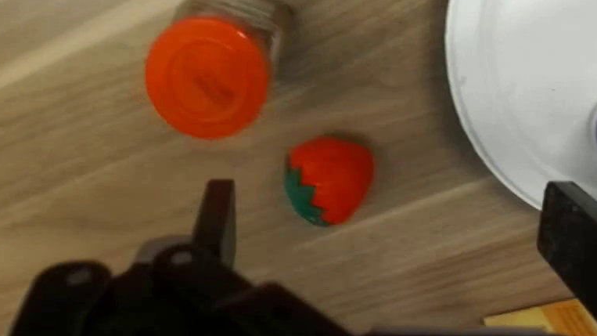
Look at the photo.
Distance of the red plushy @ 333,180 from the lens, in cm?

Approx. 28.2 cm

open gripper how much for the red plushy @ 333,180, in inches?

Approx. 1.8 in

